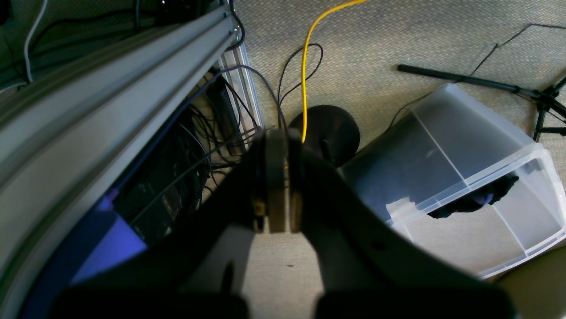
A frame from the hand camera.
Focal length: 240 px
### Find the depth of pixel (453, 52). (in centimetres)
59.0 centimetres from the camera.

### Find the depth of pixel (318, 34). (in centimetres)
56.7 centimetres from the camera.

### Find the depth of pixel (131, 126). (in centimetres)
18.5 centimetres from the camera.

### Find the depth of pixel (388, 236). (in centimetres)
6.0 centimetres from the camera.

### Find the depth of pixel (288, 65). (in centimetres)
61.1 centimetres from the camera.

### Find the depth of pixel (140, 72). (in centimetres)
20.5 centimetres from the camera.

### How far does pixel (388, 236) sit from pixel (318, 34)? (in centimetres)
Best guess: 59.8 centimetres.

